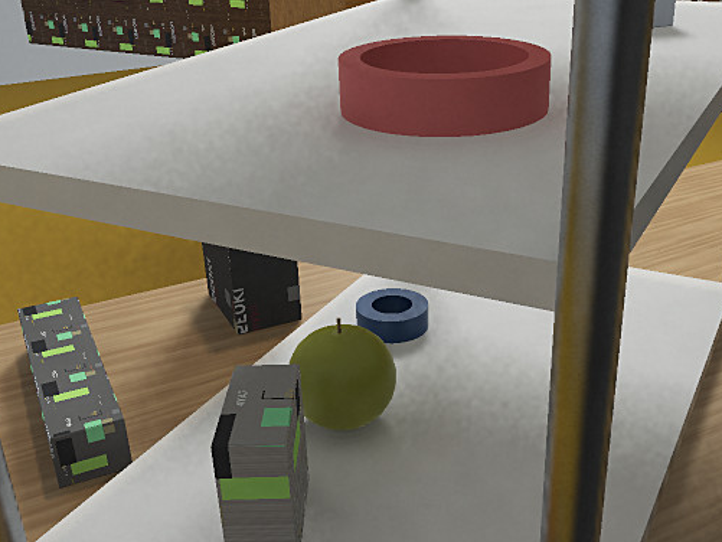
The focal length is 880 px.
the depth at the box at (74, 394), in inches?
approx. 23.0 inches
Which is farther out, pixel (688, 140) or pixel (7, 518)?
pixel (7, 518)
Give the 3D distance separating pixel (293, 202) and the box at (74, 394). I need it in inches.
approx. 13.6 inches
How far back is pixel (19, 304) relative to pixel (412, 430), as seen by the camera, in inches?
approx. 66.9 inches
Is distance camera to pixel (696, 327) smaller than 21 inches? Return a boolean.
false
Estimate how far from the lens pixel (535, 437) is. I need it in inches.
approx. 21.8 inches
